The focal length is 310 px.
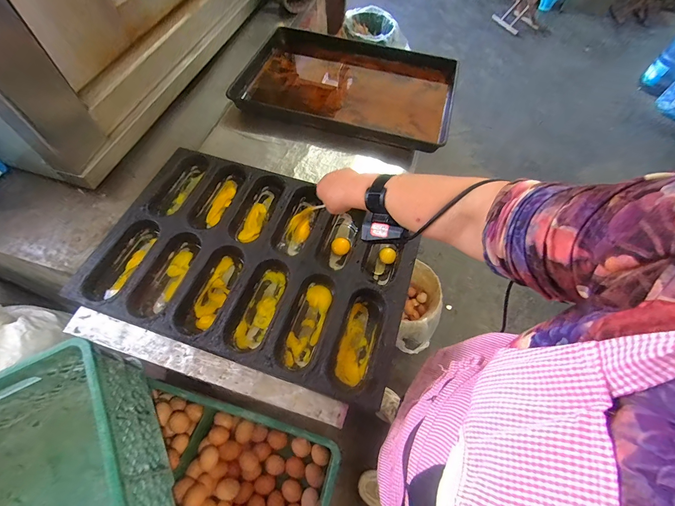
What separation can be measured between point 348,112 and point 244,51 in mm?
555

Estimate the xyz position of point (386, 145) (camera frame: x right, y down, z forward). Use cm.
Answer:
(13.3, -29.0, 84.4)

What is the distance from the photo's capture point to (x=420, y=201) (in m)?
0.414

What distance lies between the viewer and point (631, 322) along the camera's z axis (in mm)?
191

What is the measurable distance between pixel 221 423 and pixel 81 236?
1.783ft

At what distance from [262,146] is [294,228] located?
300 mm

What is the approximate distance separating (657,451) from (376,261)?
0.499 metres

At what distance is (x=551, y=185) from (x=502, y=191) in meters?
0.043

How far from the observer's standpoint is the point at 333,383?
0.510 m

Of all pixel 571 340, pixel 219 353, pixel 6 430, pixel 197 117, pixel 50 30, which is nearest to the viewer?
pixel 571 340

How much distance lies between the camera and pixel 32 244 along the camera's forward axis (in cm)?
69.3

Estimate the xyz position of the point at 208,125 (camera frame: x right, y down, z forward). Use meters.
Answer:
(-0.404, -0.402, 0.983)

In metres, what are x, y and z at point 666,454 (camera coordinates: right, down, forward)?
(0.168, 0.103, 0.160)

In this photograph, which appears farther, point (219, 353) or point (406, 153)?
point (406, 153)

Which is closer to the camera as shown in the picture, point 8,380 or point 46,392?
point 8,380

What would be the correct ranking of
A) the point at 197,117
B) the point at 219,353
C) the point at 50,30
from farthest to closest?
the point at 197,117 → the point at 50,30 → the point at 219,353

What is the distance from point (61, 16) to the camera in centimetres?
59.3

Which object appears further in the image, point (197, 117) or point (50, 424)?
point (197, 117)

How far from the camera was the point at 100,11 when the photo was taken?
2.172ft

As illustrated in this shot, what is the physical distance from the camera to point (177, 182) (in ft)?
2.380

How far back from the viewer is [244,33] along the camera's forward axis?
3.911 ft

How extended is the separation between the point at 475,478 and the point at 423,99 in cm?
95.7

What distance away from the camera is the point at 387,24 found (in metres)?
1.904
